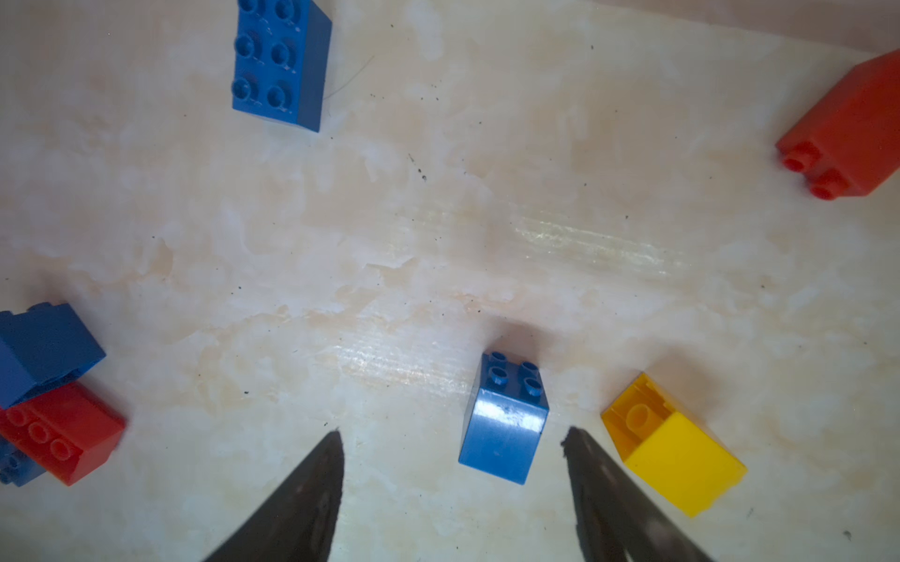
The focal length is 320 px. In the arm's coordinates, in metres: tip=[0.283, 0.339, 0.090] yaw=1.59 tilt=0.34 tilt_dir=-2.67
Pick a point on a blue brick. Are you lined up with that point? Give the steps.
Blue brick: at (507, 410)
Spot straight below the gripper: (471, 344)
Offset right in the picture ≈ 0.018 m
Offset up in the picture ≈ -0.015 m
Picture right, in the arm's axes = (cos(yaw), sin(yaw)) = (cos(1.59), sin(1.59)) = (-0.019, 1.000)
Picture up, in the arm's axes = (-sin(yaw), cos(yaw)) = (-1.000, -0.019)
Move = offset right * picture right + offset up * picture up = 0.018 * (-0.019, 1.000) + (-0.015) * (-1.000, -0.019) = (0.015, 0.018) m
New position = tip + move = (0.283, 0.339) + (0.015, 0.018) = (0.298, 0.357) m
Length of the move = sqrt(0.015^2 + 0.018^2) = 0.023 m
Lined up (within 0.02 m)? 0.023 >= 0.02, so no
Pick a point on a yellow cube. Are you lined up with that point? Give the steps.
Yellow cube: at (673, 453)
Spot straight below the gripper: (471, 344)
Offset right in the picture ≈ 0.086 m
Offset up in the picture ≈ -0.029 m
Picture right, in the arm's axes = (cos(yaw), sin(yaw)) = (cos(1.59), sin(1.59)) = (-0.019, 1.000)
Picture up, in the arm's axes = (-sin(yaw), cos(yaw)) = (-1.000, -0.019)
Move = offset right * picture right + offset up * picture up = 0.086 * (-0.019, 1.000) + (-0.029) * (-1.000, -0.019) = (0.027, 0.087) m
New position = tip + move = (0.283, 0.339) + (0.027, 0.087) = (0.310, 0.426) m
Length of the move = sqrt(0.027^2 + 0.087^2) = 0.091 m
Lined up (within 0.02 m)? 0.091 >= 0.02, so no
